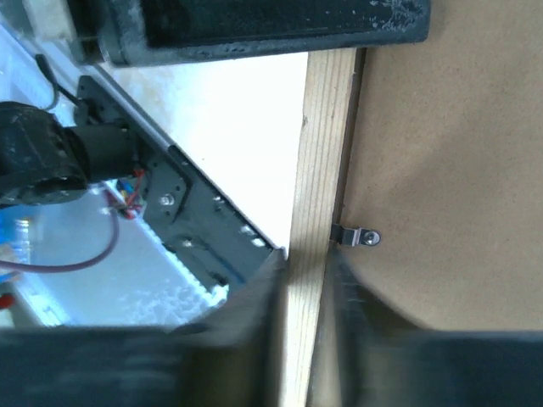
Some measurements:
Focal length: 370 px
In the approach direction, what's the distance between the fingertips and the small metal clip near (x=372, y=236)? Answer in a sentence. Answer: Along the tool axis, the small metal clip near (x=372, y=236) sits beyond the tool tip by 0.093 meters.
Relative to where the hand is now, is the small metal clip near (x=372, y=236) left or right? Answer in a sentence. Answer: From the hand's current position, the small metal clip near (x=372, y=236) is to the right.
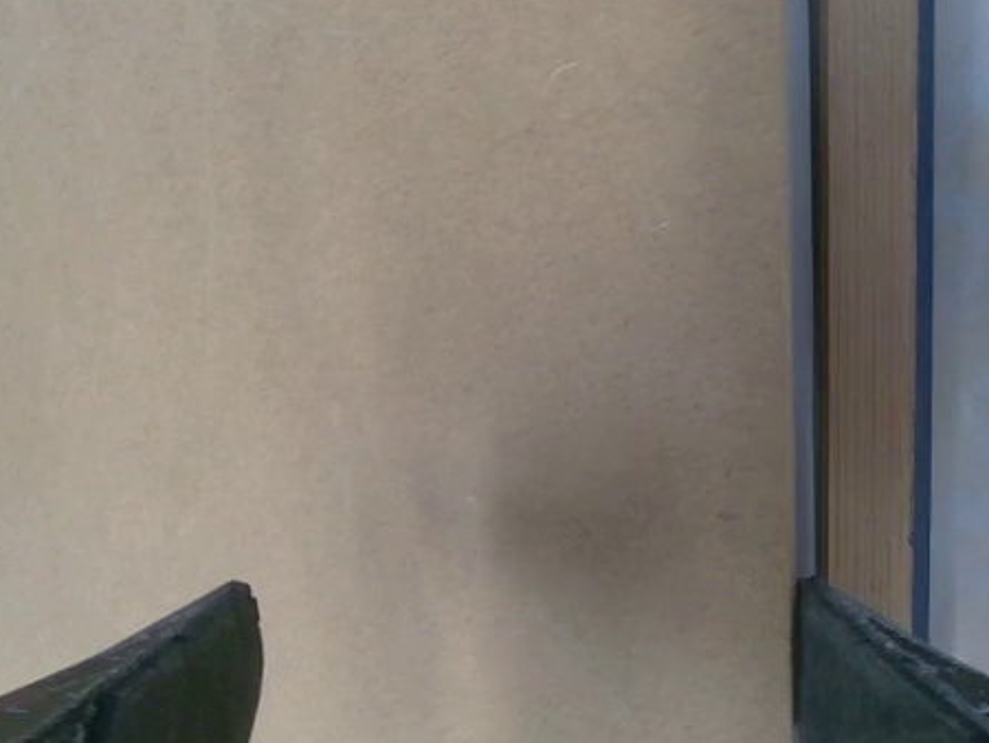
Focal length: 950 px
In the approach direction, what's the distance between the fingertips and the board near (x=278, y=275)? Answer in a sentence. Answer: Along the tool axis, the board near (x=278, y=275) sits beyond the tool tip by 0.106 meters.
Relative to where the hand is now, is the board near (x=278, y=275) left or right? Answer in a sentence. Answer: From the hand's current position, the board near (x=278, y=275) is to the left.
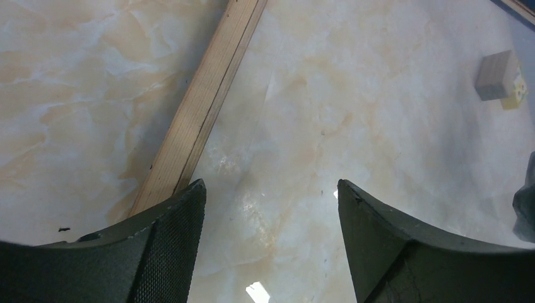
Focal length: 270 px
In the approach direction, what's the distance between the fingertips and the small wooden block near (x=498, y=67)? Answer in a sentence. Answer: Along the tool axis, the small wooden block near (x=498, y=67) sits beyond the tool tip by 0.233 meters.
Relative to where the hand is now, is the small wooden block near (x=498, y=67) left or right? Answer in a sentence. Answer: From the hand's current position, the small wooden block near (x=498, y=67) is to the right.
